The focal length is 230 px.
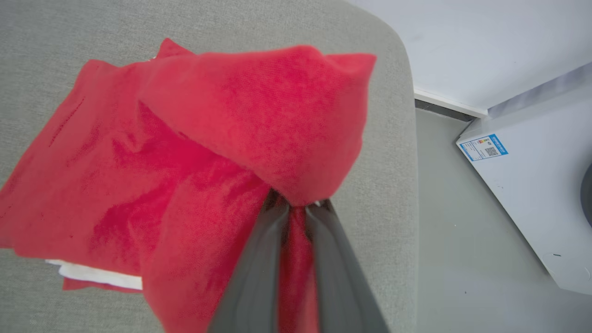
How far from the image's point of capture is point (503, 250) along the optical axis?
748 mm

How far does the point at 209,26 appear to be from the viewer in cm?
22.6

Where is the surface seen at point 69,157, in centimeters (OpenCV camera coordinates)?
(-16.4, -0.4, 15.8)

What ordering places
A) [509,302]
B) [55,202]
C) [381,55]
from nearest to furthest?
1. [55,202]
2. [381,55]
3. [509,302]

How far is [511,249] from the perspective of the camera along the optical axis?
2.514 ft

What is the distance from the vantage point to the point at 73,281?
152mm

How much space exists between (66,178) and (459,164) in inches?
37.79

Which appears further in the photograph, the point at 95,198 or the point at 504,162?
the point at 504,162

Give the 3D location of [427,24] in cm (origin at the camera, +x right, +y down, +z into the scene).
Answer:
(27.5, -28.8, 46.0)

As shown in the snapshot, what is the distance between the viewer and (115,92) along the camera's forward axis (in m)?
0.170

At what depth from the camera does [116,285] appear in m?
0.155

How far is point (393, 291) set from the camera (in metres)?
0.225

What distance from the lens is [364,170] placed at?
24.5 centimetres

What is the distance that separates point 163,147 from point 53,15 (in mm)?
168

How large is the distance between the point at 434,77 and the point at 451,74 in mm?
41

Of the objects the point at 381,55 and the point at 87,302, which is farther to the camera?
the point at 381,55

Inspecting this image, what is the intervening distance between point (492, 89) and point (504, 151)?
0.627ft

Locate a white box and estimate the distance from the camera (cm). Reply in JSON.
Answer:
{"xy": [532, 194], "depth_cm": 67.7}

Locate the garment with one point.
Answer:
[185,153]

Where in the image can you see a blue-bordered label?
[484,147]
